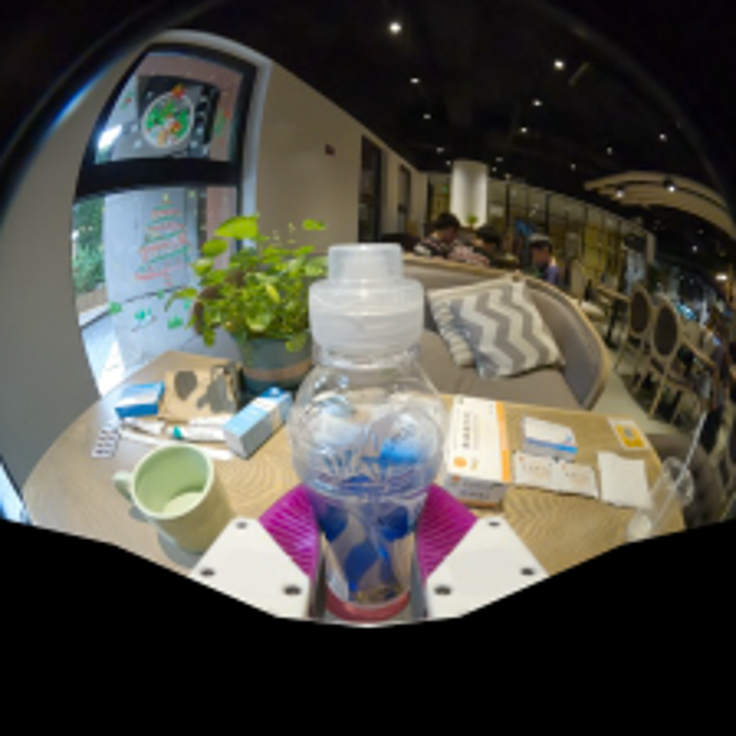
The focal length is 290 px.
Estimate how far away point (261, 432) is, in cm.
36.6
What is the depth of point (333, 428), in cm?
8.5
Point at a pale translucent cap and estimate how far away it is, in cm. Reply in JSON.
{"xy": [376, 317], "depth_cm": 7.7}
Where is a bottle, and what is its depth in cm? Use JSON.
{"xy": [366, 425], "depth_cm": 8.4}
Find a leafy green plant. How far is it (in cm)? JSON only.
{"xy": [261, 290], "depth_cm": 36.8}
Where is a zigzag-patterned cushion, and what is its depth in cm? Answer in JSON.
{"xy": [504, 330], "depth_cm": 104.5}
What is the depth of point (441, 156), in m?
4.073
